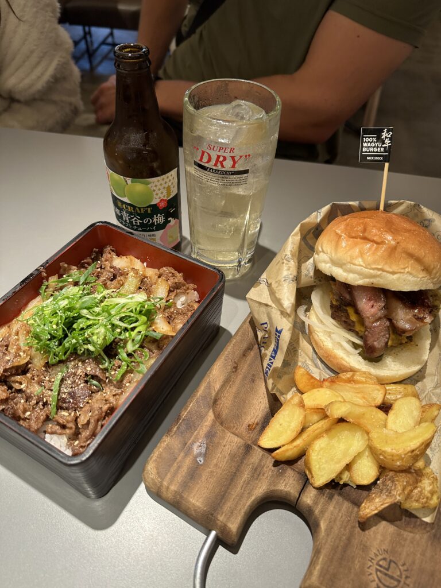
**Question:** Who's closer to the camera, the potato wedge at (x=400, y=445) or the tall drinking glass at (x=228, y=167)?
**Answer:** The potato wedge.

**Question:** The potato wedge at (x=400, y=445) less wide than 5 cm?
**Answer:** Yes.

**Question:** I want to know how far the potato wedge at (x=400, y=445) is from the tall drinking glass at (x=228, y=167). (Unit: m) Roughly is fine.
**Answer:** 0.23 m.

